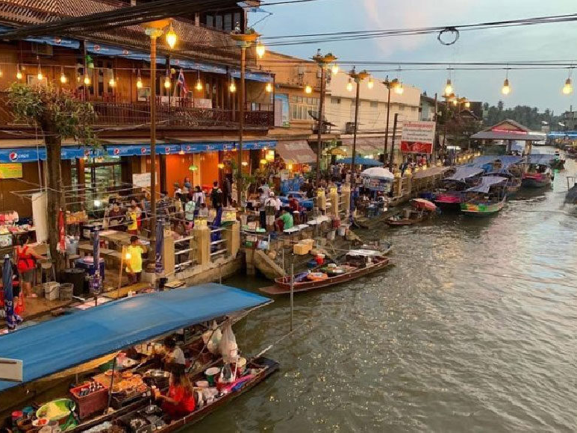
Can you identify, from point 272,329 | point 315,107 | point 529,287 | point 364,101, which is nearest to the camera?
point 272,329

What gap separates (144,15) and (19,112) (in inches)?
289

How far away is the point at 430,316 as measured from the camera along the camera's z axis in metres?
18.7

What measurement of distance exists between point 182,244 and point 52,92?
301 inches

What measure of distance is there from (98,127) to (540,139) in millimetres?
54967

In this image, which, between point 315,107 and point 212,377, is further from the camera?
point 315,107

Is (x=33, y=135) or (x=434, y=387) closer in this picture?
(x=434, y=387)

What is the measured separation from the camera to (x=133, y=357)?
12.5 m

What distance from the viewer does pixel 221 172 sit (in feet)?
106

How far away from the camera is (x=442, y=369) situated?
14.9 m

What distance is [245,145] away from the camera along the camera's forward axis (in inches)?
1212

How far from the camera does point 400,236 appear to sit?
3175cm

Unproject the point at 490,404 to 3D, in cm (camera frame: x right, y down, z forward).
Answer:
(559, 521, 1326)

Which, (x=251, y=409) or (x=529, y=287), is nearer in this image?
(x=251, y=409)

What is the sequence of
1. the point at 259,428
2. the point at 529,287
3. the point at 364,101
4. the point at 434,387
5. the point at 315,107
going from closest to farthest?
the point at 259,428 < the point at 434,387 < the point at 529,287 < the point at 315,107 < the point at 364,101

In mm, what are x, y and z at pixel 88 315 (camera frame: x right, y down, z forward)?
(-4653, 2300, 10917)

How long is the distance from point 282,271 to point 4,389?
13.6m

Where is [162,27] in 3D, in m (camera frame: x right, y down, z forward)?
(-4.11, -6.16, 15.33)

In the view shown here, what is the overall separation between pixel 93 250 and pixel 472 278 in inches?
695

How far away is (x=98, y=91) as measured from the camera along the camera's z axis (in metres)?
24.2

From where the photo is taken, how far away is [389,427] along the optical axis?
39.6 feet

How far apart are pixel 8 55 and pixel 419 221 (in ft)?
92.5

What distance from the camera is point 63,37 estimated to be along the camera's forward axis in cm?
2006
